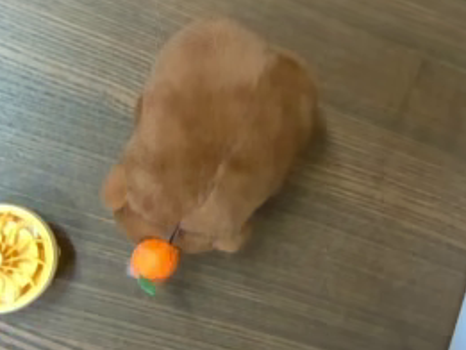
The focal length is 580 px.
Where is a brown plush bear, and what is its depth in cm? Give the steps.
Pixel: (227, 100)
Opposite edges: (163, 238), (262, 40)
Apparent span = sqrt((262 - 163)^2 + (238 - 40)^2) = 221 px
Actual span: about 9.8 cm
Distance from the camera = focal length * actual span / apparent span = 580 * 9.8 / 221 = 25.7 cm
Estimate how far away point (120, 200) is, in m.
0.259
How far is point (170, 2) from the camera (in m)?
0.330
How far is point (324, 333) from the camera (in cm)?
31.9
